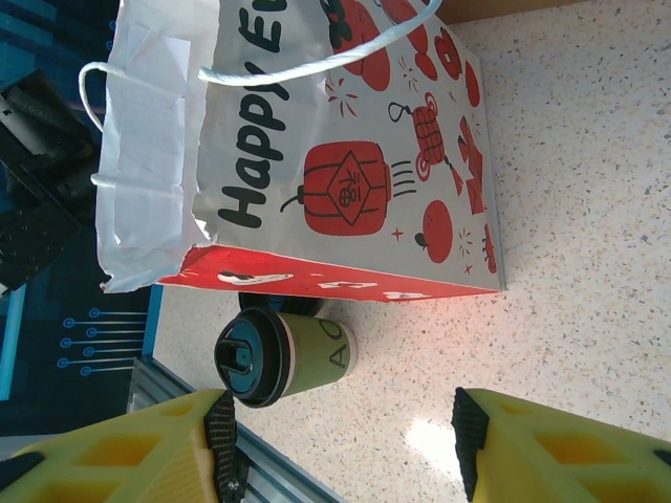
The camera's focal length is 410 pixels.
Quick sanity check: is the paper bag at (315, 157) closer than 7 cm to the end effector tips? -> no
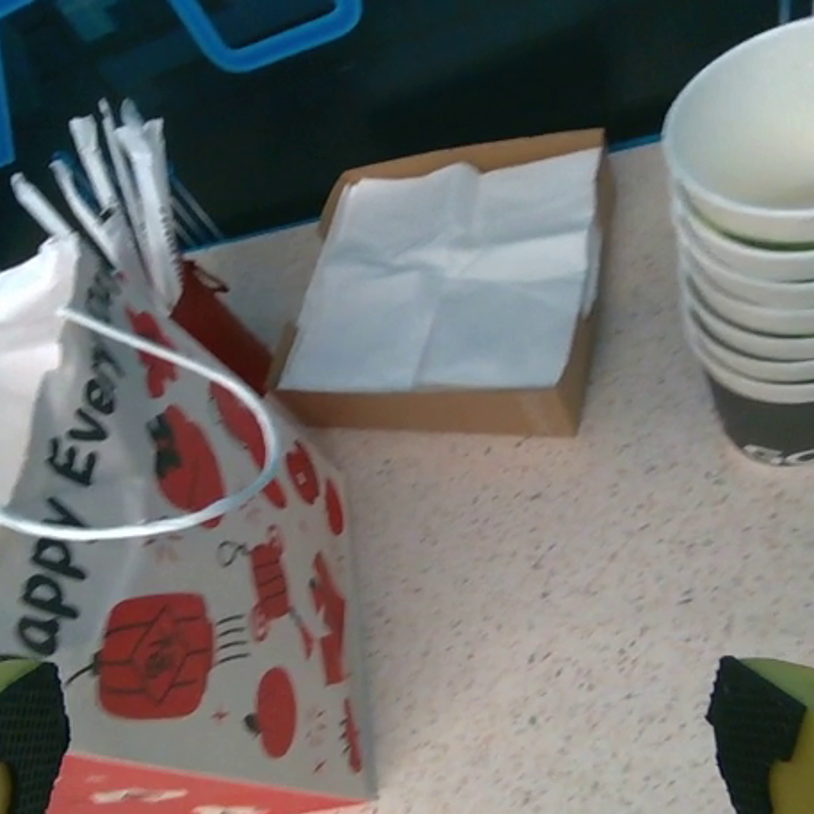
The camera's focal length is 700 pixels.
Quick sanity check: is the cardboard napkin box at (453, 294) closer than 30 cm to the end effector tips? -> no
